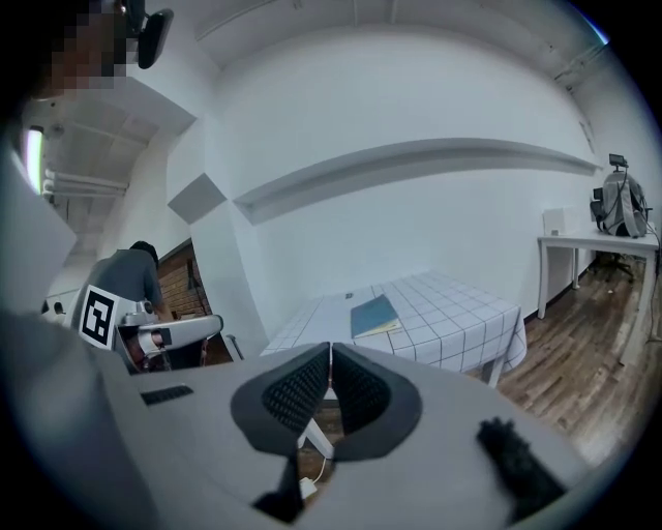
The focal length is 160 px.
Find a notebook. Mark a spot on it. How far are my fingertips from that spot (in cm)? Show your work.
Where the fingertips would meet: pixel (323, 337), depth ~ 10.7 cm
Notebook: pixel (373, 317), depth ~ 49.1 cm
Forward = object depth - fingertip depth = 49.1 - 10.7 = 38.4 cm
Right of the fingertips ~ 14.1 cm
Down from the fingertips ~ 12.3 cm
Distance = sqrt(forward**2 + right**2 + down**2) = sqrt(38.4**2 + 14.1**2 + 12.3**2) = 42.7 cm
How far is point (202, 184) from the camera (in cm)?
63.3
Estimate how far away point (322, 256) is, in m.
0.904
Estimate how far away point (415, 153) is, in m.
0.739
